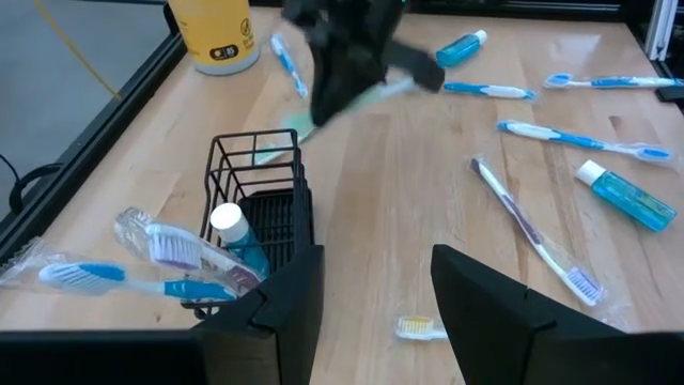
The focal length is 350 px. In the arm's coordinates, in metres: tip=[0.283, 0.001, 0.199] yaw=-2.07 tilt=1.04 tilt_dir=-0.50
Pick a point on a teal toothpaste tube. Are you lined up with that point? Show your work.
Teal toothpaste tube: pixel (237, 241)
Spot straight below the gripper: below the image
Gap right in the image ≈ -0.091 m
Gap up in the image ≈ 0.084 m
Image right, in the arm's axes = (cos(yaw), sin(yaw)) = (cos(-2.07), sin(-2.07)) = (-0.479, -0.878)
Image up, in the arm's axes = (-sin(yaw), cos(yaw)) = (0.878, -0.479)
Move = gap right * image right + gap up * image up = -0.091 * (-0.479, -0.878) + 0.084 * (0.878, -0.479) = (0.117, 0.040) m
New position = tip + move = (0.283, 0.001) + (0.117, 0.040) = (0.400, 0.041) m
Length of the move = sqrt(0.117^2 + 0.040^2) = 0.124 m
Lined up (within 0.02 m)? 0.124 >= 0.02, so no
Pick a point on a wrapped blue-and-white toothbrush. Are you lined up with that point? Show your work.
Wrapped blue-and-white toothbrush: pixel (118, 280)
Spot straight below the gripper: below the image
Gap right in the image ≈ -0.115 m
Gap up in the image ≈ 0.016 m
Image right, in the arm's axes = (cos(yaw), sin(yaw)) = (cos(-2.07), sin(-2.07)) = (-0.479, -0.878)
Image up, in the arm's axes = (-sin(yaw), cos(yaw)) = (0.878, -0.479)
Move = gap right * image right + gap up * image up = -0.115 * (-0.479, -0.878) + 0.016 * (0.878, -0.479) = (0.069, 0.093) m
New position = tip + move = (0.283, 0.001) + (0.069, 0.093) = (0.352, 0.094) m
Length of the move = sqrt(0.069^2 + 0.093^2) = 0.116 m
Lined up (within 0.02 m)? 0.116 >= 0.02, so no
